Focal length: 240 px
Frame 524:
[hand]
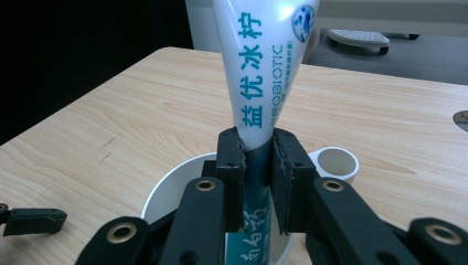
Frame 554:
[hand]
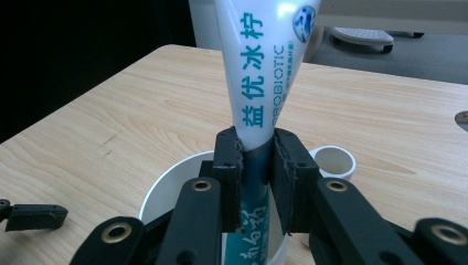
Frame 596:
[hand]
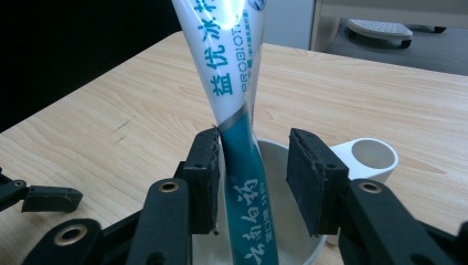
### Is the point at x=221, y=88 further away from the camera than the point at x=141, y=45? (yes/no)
no

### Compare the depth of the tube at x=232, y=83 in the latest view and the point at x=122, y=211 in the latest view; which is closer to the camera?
That's the tube at x=232, y=83 in the latest view.

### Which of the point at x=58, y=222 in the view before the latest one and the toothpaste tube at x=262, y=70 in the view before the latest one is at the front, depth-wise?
That would be the toothpaste tube at x=262, y=70 in the view before the latest one.

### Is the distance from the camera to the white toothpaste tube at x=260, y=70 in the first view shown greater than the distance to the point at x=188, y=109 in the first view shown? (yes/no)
no

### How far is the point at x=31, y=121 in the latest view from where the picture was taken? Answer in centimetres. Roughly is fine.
Its depth is about 34 centimeters.

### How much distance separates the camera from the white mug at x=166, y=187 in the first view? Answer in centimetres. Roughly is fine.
I'd estimate 13 centimeters.

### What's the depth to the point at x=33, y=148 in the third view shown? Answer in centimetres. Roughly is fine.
30 centimeters or so.

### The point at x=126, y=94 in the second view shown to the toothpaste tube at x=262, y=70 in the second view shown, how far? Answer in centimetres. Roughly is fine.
Best guess: 38 centimeters.

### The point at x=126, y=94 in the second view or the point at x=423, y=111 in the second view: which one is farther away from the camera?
The point at x=126, y=94 in the second view, by depth.

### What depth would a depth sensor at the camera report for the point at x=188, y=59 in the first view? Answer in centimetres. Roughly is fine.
That's 48 centimeters.

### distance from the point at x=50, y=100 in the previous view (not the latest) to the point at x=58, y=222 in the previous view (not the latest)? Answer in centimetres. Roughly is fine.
Close to 124 centimeters.

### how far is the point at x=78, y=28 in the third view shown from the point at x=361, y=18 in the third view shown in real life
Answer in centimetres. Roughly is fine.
Approximately 139 centimeters.

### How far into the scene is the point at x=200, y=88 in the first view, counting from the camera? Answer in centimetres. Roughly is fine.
I'd estimate 39 centimeters.

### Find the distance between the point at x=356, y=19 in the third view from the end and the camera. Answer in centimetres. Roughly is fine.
The depth is 119 centimeters.

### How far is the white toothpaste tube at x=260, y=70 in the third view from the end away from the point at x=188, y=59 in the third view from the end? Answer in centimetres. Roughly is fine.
About 43 centimeters.

